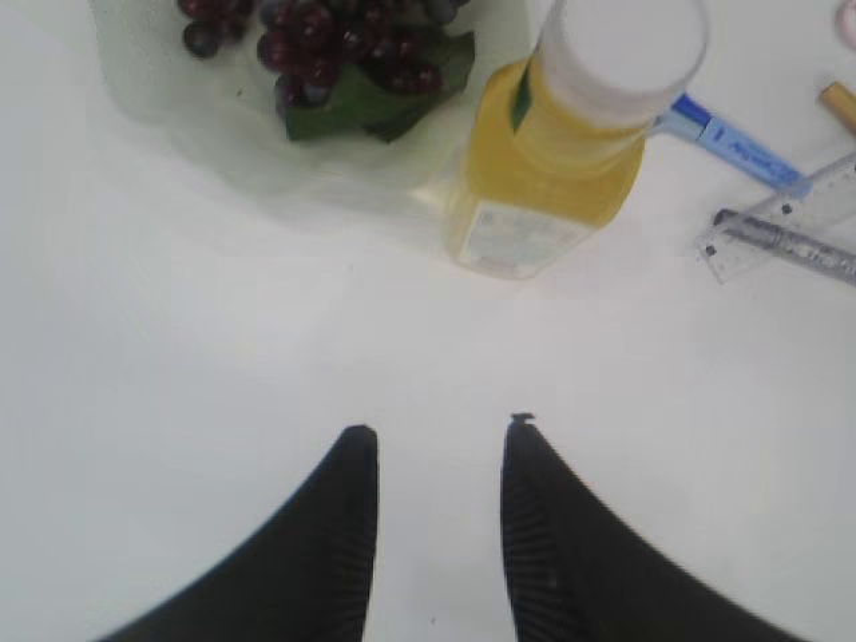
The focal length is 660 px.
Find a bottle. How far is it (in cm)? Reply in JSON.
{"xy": [566, 117], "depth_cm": 17.9}
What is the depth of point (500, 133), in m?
0.219
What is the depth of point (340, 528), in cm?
8.4
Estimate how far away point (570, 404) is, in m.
0.350
